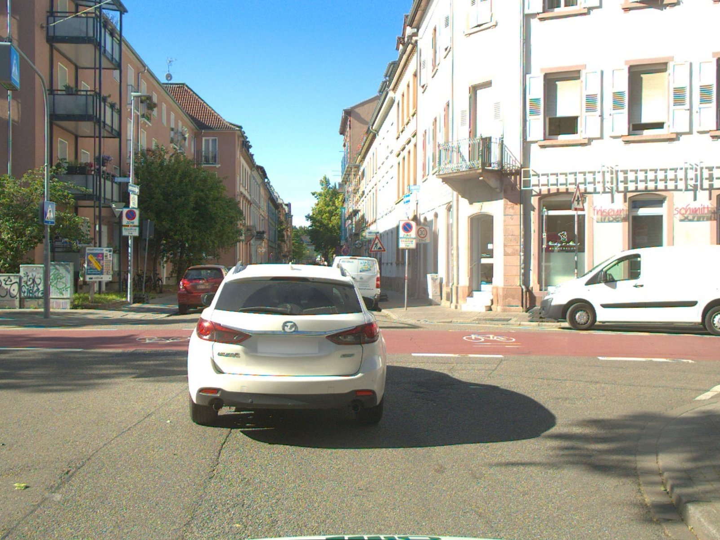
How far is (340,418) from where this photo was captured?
21.6ft

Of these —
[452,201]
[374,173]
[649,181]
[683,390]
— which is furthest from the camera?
[374,173]

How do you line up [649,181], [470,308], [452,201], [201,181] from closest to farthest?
1. [649,181]
2. [470,308]
3. [452,201]
4. [201,181]

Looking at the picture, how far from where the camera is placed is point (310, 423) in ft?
19.3

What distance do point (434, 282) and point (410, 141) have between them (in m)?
11.4

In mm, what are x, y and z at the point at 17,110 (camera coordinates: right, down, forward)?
(-12285, -5468, 25794)

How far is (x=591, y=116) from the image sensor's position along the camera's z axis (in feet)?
72.5

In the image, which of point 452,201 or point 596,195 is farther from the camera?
point 452,201

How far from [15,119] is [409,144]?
18.8 meters

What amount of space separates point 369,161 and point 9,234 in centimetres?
4214

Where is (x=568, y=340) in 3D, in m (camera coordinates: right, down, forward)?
(3.97, 1.28, 13.94)

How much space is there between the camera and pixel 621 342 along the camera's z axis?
13.8m

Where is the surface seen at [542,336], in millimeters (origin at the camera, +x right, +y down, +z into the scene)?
(3690, 1279, 14832)

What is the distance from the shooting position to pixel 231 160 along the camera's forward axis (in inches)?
2433

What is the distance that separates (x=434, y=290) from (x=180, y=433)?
872 inches

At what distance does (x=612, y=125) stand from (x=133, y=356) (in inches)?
639

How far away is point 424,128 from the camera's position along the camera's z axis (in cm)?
3254

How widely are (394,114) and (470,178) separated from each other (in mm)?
20406

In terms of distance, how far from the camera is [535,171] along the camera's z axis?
22.6 meters

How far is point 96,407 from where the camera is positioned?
24.4ft

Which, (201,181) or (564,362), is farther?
(201,181)

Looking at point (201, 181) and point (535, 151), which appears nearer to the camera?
point (535, 151)

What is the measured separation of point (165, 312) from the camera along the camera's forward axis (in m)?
23.5
